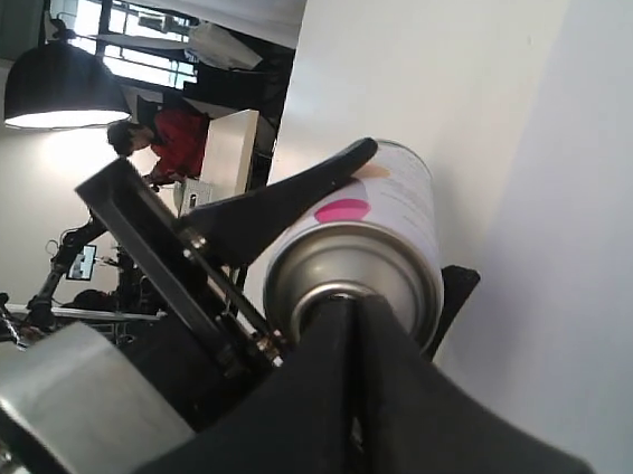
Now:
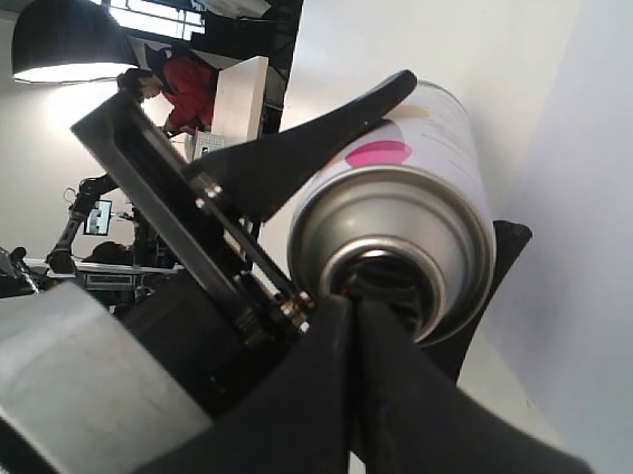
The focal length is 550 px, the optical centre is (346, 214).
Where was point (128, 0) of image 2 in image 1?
[122, 50]
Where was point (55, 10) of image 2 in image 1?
[50, 59]
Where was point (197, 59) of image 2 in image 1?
[188, 108]
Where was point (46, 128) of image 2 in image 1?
[34, 172]
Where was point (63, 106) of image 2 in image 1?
[52, 152]
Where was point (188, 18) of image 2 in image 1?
[181, 68]
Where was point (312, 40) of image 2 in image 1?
[301, 95]
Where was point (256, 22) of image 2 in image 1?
[248, 74]
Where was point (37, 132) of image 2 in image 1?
[25, 177]
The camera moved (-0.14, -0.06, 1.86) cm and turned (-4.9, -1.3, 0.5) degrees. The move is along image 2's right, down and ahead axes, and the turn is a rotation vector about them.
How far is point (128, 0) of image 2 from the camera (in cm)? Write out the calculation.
Match in image 1: (122, 50)
Lens distortion: small
With the camera's turn undone = (122, 50) rotated by (4.9, 1.3, -0.5) degrees = (128, 1)
Parallax in y = 1 − 0 = 1 px, too small to triangulate
Estimated depth ≈ 344.7 cm
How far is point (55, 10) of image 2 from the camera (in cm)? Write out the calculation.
Match in image 1: (50, 59)
Lens distortion: small
With the camera's turn undone = (50, 59) rotated by (4.9, 1.3, -0.5) degrees = (56, 12)
Parallax in y = 12 − 10 = 2 px, too small to triangulate
Estimated depth ≈ 287.7 cm
